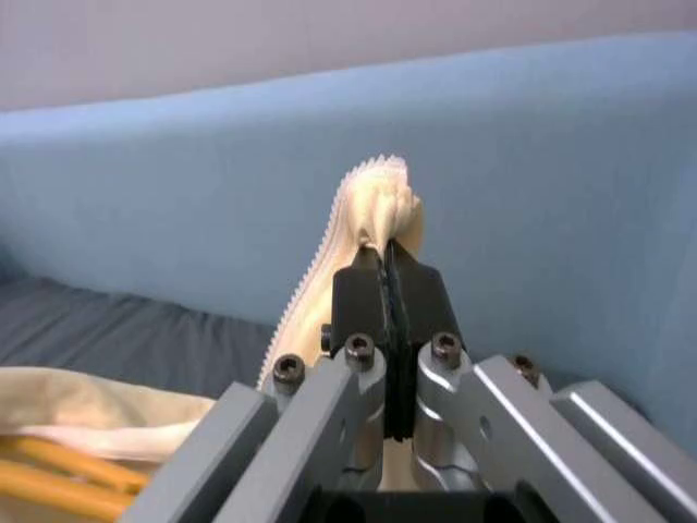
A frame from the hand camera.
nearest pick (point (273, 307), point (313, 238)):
point (313, 238)
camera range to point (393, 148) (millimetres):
546
